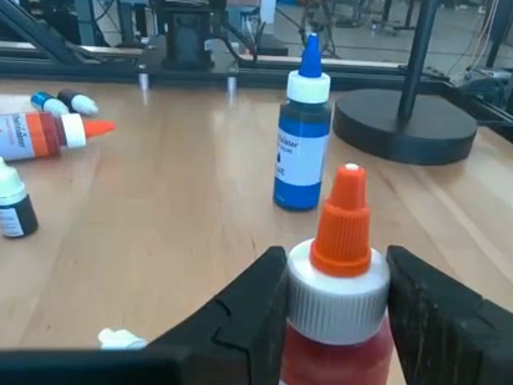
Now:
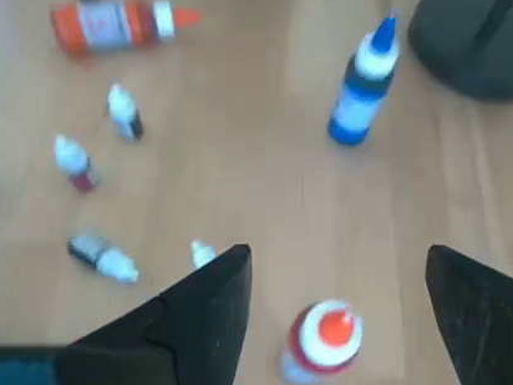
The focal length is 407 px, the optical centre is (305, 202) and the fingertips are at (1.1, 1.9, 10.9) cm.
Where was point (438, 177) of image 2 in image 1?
[415, 225]
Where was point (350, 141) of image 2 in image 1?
[303, 207]
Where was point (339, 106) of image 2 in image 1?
[280, 160]
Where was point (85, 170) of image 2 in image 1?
out of view
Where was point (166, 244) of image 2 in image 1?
[57, 342]
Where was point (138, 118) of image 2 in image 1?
[29, 202]
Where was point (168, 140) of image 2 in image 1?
[74, 230]
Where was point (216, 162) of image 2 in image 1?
[137, 245]
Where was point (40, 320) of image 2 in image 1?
out of view
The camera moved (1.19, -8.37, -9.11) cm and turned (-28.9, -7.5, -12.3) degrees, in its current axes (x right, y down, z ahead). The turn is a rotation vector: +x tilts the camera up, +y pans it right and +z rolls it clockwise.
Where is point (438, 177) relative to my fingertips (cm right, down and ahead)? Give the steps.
Match in image 1: (415, 225)
Lens distortion: small
Corrected for the turn = (415, 225) rotated by (28.9, 7.5, 12.3) degrees = (504, 38)
Parallax in y = 38 - 177 = -139 px
Pixels from centre = 38 - 202 = -164 px
Depth = (focal length * move down - pixels from centre * move ahead) / parallax = (407 * (-8.37) - (-164) * (-9.11)) / (-139) = (-3406.59 - 1494.04) / (-139) = -4900.63 / (-139) = 35.3 cm
Right of the camera = (x - centre x) * depth / focal length = (438 - 305) * 35.3 / 407 = 11.5 cm
Down from the camera = (y - centre y) * depth / focal length = (177 - 202) * 35.3 / 407 = -2.2 cm
Offset = (right, down, depth) - fingertips = (11.5, -2.2, 35.3) - (1.1, 1.9, 10.9) = (10.4, -4.1, 24.4) cm
Between the fingers? no
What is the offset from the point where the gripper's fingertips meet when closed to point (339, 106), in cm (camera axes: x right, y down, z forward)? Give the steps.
Match in image 1: (280, 160)
Lens distortion: small
Corrected for the turn = (280, 160) rotated by (28.9, 7.5, 12.3) degrees = (372, -79)
Parallax in y = -79 - 106 = -185 px
Pixels from centre = -79 - 202 = -281 px
Depth = (focal length * move down - pixels from centre * move ahead) / parallax = (407 * (-8.37) - (-281) * (-9.11)) / (-185) = (-3406.59 - 2559.91) / (-185) = -5966.5 / (-185) = 32.3 cm
Right of the camera = (x - centre x) * depth / focal length = (339 - 305) * 32.3 / 407 = 2.7 cm
Down from the camera = (y - centre y) * depth / focal length = (106 - 202) * 32.3 / 407 = -7.6 cm
Offset = (right, down, depth) - fingertips = (2.7, -7.6, 32.3) - (1.1, 1.9, 10.9) = (1.6, -9.5, 21.4) cm
Between the fingers? no
